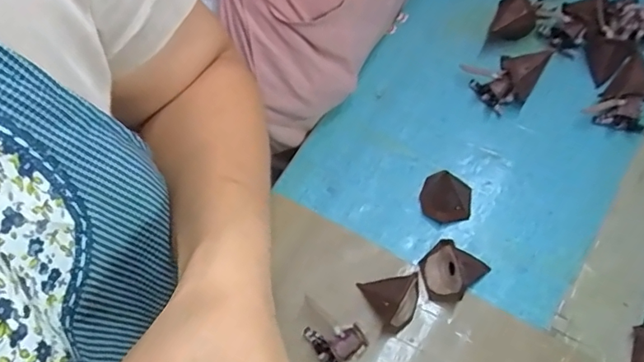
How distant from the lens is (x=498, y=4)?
2.463 feet

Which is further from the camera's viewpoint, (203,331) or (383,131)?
(383,131)

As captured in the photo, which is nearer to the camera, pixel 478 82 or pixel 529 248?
pixel 529 248

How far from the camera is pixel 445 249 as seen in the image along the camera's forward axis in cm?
55.4

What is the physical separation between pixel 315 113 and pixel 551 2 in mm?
405

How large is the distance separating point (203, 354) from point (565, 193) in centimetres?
58.8

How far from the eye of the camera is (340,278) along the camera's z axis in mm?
580

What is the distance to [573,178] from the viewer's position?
644 mm

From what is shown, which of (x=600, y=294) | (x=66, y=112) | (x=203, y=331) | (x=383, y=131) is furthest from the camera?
(x=383, y=131)

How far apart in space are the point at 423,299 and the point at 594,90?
15.43 inches

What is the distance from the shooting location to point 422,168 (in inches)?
25.74

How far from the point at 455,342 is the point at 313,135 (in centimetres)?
32.0

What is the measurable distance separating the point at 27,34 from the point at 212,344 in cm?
12.6

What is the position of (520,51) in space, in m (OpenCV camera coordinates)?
(0.268, -0.175, 0.676)

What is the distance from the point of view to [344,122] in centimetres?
69.4

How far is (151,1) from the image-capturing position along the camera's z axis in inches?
9.53

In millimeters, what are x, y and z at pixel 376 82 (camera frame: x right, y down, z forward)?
(78, -141, 719)

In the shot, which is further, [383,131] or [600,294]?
[383,131]

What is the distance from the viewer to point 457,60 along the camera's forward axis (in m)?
0.729

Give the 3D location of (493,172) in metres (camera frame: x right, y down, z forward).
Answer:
(0.224, -0.011, 0.653)

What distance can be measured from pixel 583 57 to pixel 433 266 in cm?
41.0

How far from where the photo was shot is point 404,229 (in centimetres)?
61.2

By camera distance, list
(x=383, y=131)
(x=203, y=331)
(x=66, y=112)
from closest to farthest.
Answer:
(x=203, y=331) → (x=66, y=112) → (x=383, y=131)
